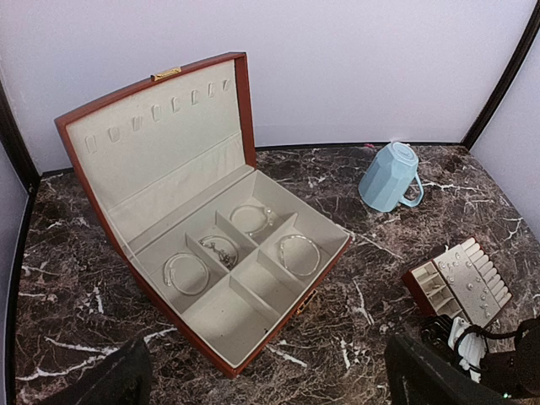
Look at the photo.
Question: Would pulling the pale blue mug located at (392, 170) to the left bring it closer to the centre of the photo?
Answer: yes

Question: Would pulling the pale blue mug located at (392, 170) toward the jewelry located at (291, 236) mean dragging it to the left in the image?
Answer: yes

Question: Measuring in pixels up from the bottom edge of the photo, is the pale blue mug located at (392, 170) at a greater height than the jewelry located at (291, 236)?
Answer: yes

